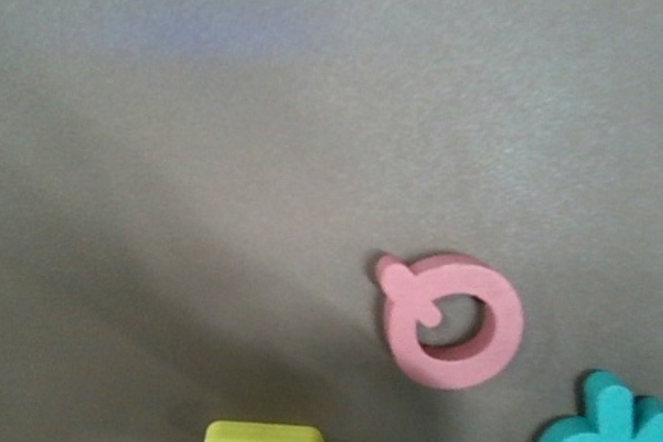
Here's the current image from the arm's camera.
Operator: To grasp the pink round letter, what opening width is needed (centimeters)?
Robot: 3.3 centimetres
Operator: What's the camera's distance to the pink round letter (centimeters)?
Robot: 13.7 centimetres
